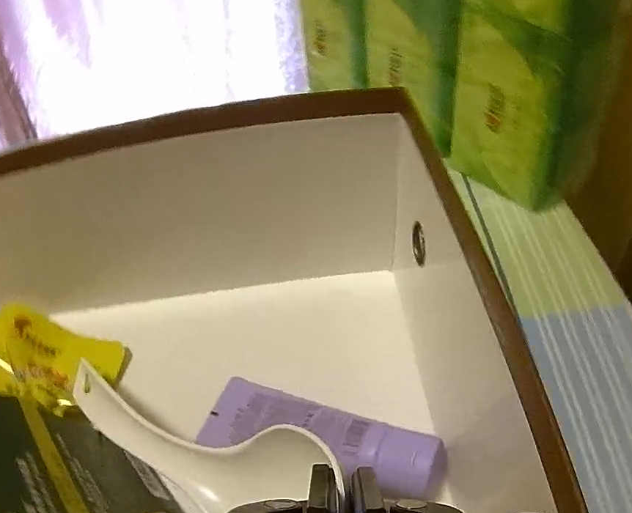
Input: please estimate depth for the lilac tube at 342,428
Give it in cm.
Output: 21.9
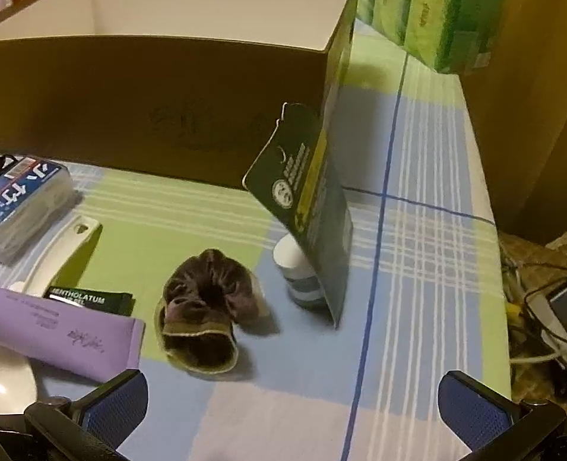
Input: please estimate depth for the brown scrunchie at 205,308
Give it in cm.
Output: 21.2
